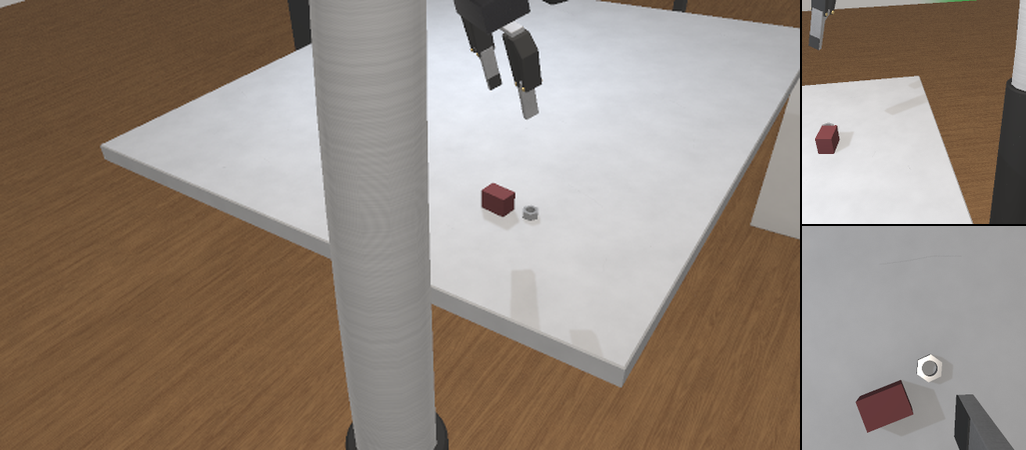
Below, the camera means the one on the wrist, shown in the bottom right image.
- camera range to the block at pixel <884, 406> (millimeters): 242
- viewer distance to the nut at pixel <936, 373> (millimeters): 262
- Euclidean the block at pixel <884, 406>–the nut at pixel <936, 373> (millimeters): 50
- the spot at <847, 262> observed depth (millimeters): 270
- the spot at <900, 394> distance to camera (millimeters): 243
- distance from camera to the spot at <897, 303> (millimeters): 272
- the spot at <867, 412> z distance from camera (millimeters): 242
